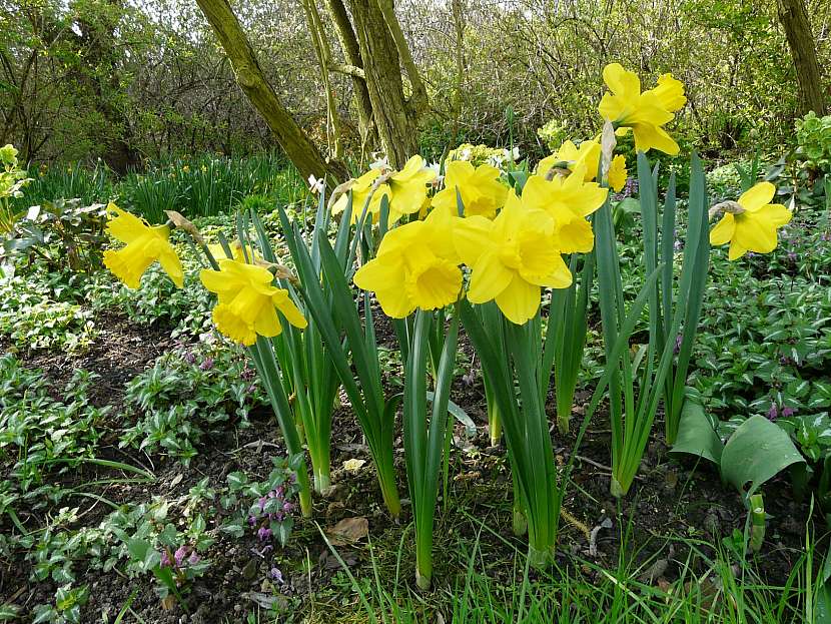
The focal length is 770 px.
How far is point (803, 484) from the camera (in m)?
0.897
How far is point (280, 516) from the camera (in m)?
0.895
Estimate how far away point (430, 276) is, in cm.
65.1
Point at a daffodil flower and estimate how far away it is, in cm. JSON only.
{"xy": [512, 258], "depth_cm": 62.8}
